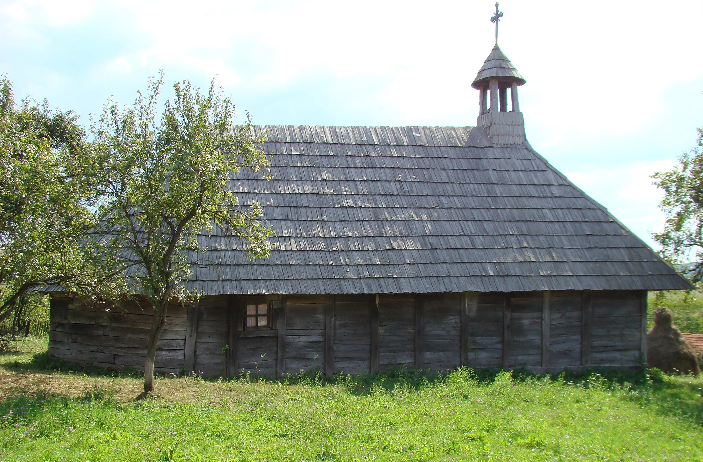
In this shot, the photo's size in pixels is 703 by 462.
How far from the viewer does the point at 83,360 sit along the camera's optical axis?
1041 centimetres

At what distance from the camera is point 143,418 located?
7.15m

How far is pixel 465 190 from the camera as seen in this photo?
12.9 meters

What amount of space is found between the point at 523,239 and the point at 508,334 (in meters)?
2.31

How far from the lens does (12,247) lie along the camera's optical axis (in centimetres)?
738

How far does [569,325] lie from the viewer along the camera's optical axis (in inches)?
463

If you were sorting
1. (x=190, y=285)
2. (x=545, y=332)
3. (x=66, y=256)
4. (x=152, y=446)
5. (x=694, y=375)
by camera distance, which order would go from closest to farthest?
(x=152, y=446)
(x=66, y=256)
(x=190, y=285)
(x=545, y=332)
(x=694, y=375)

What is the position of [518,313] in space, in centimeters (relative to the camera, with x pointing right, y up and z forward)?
(384, -190, 1151)

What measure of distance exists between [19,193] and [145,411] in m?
3.84

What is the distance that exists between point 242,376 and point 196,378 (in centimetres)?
89

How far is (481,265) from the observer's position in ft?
37.0

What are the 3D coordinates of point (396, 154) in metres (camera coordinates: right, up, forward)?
(1.20, 2.04, 13.41)

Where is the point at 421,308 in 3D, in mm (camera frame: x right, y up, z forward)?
(1545, -1715, 11078)

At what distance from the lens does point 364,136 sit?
1368 centimetres

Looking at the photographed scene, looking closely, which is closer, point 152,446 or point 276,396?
point 152,446

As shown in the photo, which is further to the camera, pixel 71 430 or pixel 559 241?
pixel 559 241

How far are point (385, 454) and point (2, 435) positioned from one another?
477cm

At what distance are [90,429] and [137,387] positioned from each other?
2.18m

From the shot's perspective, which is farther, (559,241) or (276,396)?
(559,241)

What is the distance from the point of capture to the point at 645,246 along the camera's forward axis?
1229 cm

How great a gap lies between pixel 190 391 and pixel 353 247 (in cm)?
437

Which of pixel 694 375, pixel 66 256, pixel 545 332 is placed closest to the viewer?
pixel 66 256

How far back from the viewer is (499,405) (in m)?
8.16
